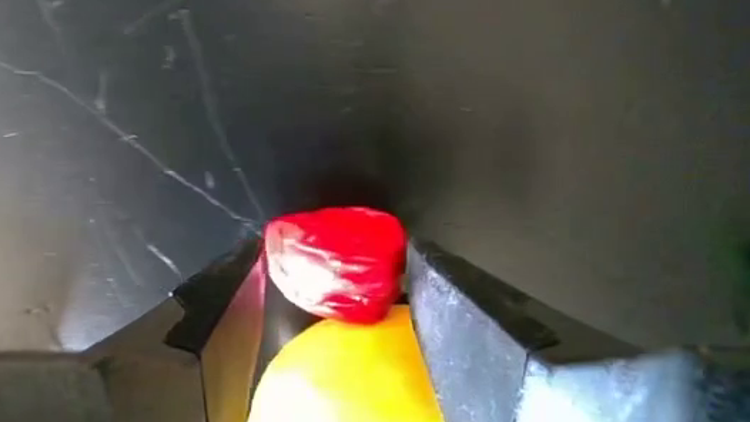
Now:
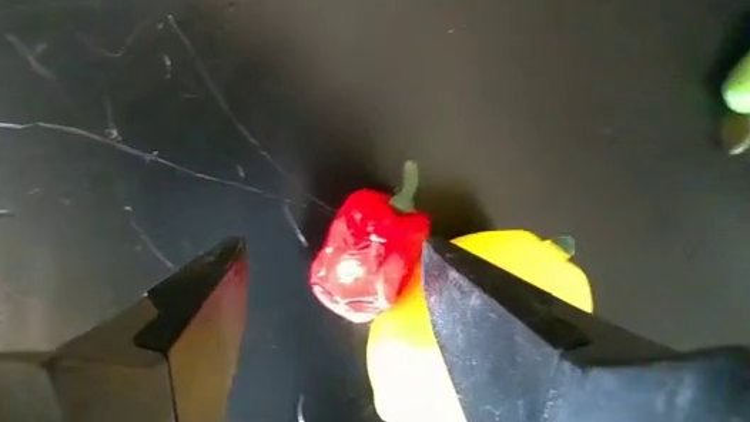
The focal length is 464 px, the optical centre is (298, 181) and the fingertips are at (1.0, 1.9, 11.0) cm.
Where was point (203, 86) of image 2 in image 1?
[196, 88]
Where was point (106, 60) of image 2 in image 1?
[113, 34]
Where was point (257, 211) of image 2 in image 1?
[214, 223]
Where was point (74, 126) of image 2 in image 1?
[67, 87]
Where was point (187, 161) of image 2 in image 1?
[161, 154]
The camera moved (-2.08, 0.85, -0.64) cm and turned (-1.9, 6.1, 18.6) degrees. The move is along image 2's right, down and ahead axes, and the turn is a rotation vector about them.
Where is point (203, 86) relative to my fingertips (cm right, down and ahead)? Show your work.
In image 1: (196, 88)
Lens distortion: small
Corrected for the turn = (196, 88) rotated by (1.9, -6.1, -18.6) degrees = (115, 116)
Parallax in x = 115 − 203 = -88 px
Pixels from centre = 115 − 298 = -183 px
Depth = (focal length × move right − pixels from centre × move ahead) ÷ parallax = (464 × (-2.08) − (-183) × (-0.64)) ÷ (-88) = (-965.12 − 117.12) ÷ (-88) = -1082.24 ÷ (-88) = 12.3 cm
Right of the camera = (x − centre x) × depth ÷ focal length = (203 − 298) × 12.3 ÷ 464 = -2.5 cm
Down from the camera = (y − centre y) × depth ÷ focal length = (86 − 181) × 12.3 ÷ 464 = -2.5 cm
From the fingertips = (right, down, depth) − fingertips = (-2.5, -2.5, 12.3) − (1.0, 1.9, 11.0) = (-3.5, -4.4, 1.3) cm
Between the fingers? no
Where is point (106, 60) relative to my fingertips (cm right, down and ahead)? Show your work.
In image 1: (113, 34)
Lens distortion: small
Corrected for the turn = (113, 34) rotated by (1.9, -6.1, -18.6) degrees = (8, 88)
Parallax in x = 8 − 106 = -98 px
Pixels from centre = 8 − 298 = -290 px
Depth = (focal length × move right − pixels from centre × move ahead) ÷ parallax = (464 × (-2.08) − (-290) × (-0.64)) ÷ (-98) = (-965.12 − 185.6) ÷ (-98) = -1150.72 ÷ (-98) = 11.7 cm
Right of the camera = (x − centre x) × depth ÷ focal length = (106 − 298) × 11.7 ÷ 464 = -4.8 cm
Down from the camera = (y − centre y) × depth ÷ focal length = (60 − 181) × 11.7 ÷ 464 = -3.1 cm
From the fingertips = (right, down, depth) − fingertips = (-4.8, -3.1, 11.7) − (1.0, 1.9, 11.0) = (-5.8, -5.0, 0.7) cm
Between the fingers? no
